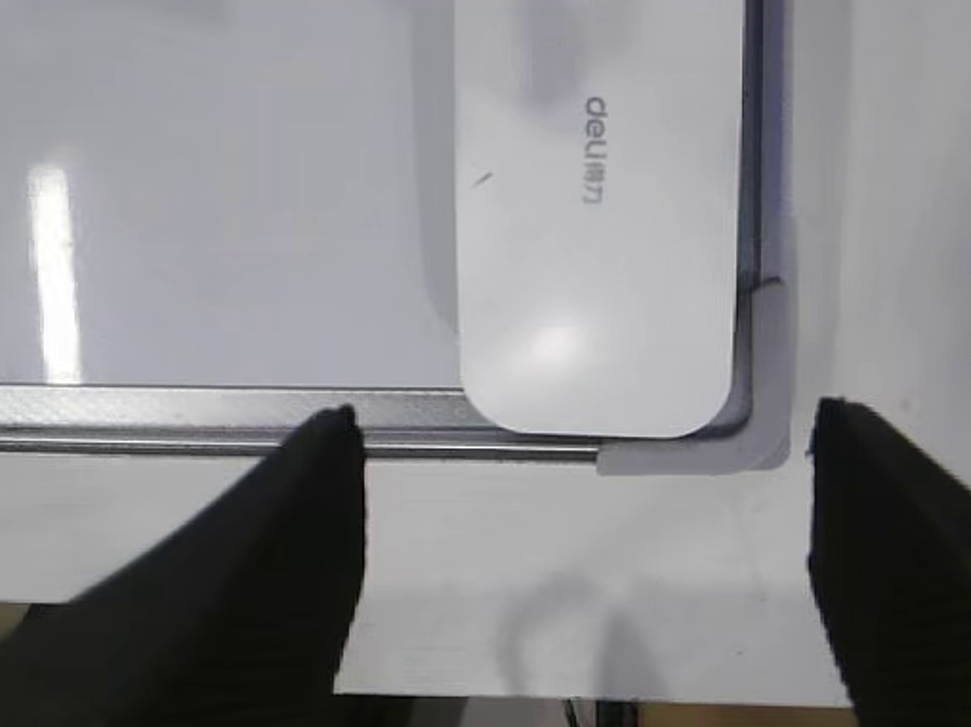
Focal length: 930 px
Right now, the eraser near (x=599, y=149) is 9 cm from the gripper tips.
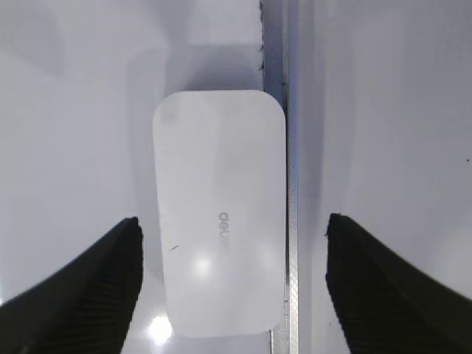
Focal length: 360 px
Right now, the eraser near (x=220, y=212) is 5 cm from the gripper tips.
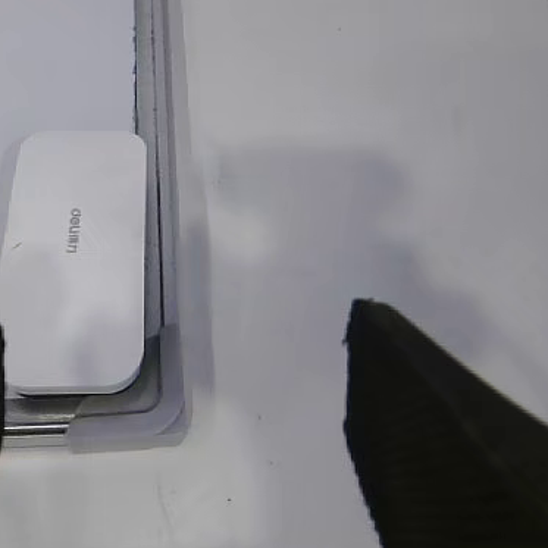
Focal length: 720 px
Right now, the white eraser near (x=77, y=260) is 18 cm from the gripper tips.
